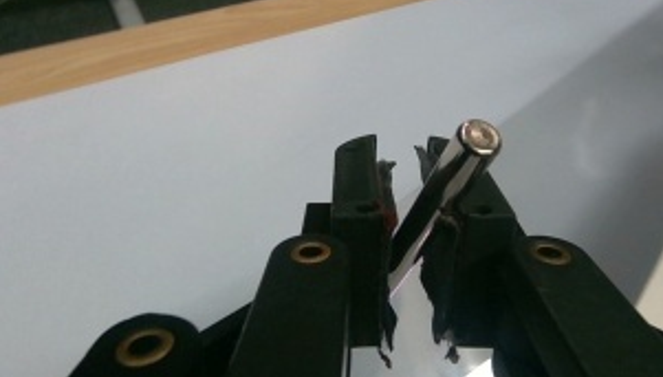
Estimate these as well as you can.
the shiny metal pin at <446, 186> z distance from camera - 8.3 cm
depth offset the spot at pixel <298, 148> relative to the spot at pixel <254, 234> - 3.6 cm
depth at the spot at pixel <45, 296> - 19.2 cm
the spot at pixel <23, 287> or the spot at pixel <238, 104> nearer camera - The spot at pixel <23, 287>
